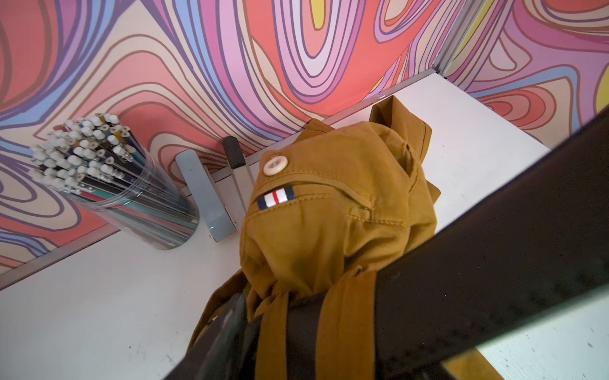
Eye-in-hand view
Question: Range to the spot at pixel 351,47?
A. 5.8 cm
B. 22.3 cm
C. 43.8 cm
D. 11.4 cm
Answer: C. 43.8 cm

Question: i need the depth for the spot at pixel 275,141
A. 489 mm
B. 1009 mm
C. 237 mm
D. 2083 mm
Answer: A. 489 mm

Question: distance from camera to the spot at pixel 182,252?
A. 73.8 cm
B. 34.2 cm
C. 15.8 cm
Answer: B. 34.2 cm

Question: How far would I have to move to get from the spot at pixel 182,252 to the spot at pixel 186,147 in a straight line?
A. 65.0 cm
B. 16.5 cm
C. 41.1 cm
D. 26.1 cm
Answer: B. 16.5 cm

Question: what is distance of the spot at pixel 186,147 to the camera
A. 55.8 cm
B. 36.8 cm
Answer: B. 36.8 cm

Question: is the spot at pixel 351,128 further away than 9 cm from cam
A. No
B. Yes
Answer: B. Yes

